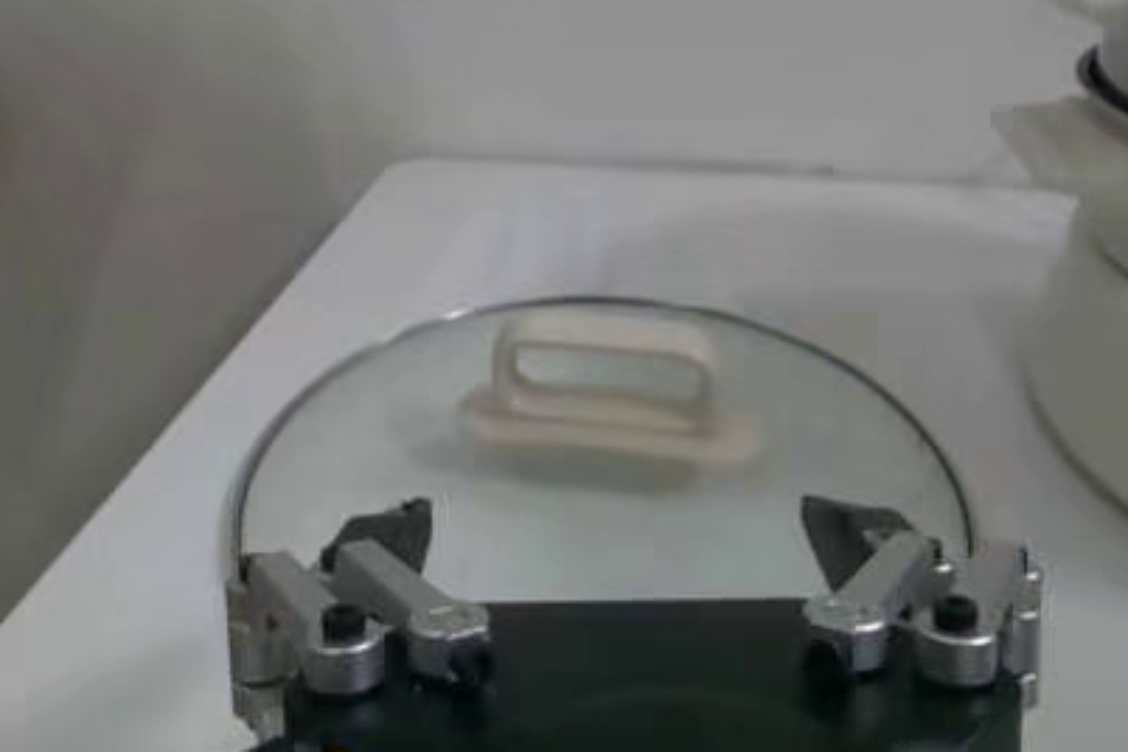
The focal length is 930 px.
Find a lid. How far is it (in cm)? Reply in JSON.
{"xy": [615, 433], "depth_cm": 35.1}
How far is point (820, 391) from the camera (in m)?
0.417
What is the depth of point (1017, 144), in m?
0.353
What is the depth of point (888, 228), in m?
0.590
